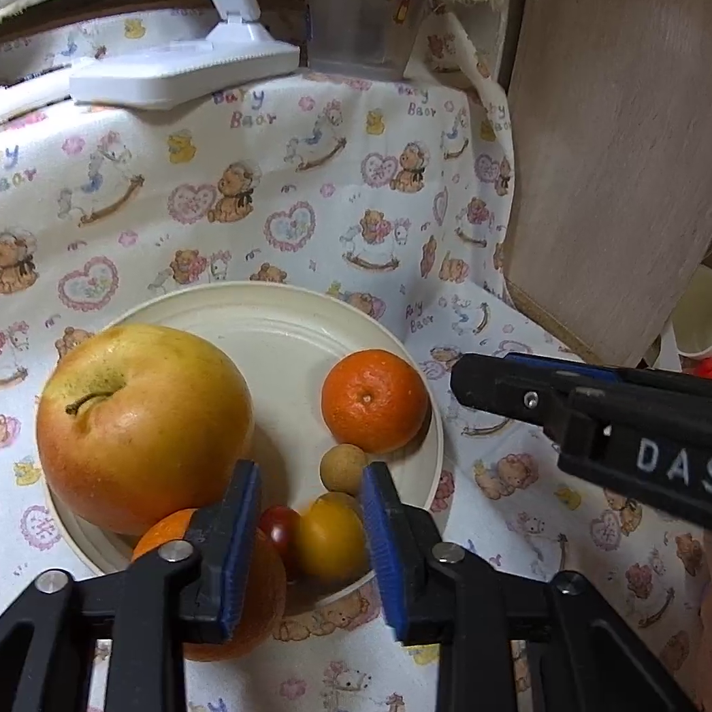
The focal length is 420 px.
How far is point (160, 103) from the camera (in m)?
0.160
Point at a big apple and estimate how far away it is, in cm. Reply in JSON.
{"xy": [143, 425], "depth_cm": 12.3}
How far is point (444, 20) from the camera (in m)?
0.234
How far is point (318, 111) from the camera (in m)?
0.217
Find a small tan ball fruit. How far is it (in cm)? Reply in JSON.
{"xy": [344, 469], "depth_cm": 17.5}
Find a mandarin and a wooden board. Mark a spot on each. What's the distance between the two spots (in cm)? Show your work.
Mandarin: at (374, 401), depth ≈ 18.5 cm
Wooden board: at (629, 135), depth ≈ 19.5 cm
Difference in the image plane ≈ 26.7 cm
Depth difference = 19.5 − 18.5 = 1.0 cm
Distance = √(difference in the image plane² + depth difference²) = √(26.7² + 1.0²) = 26.7 cm
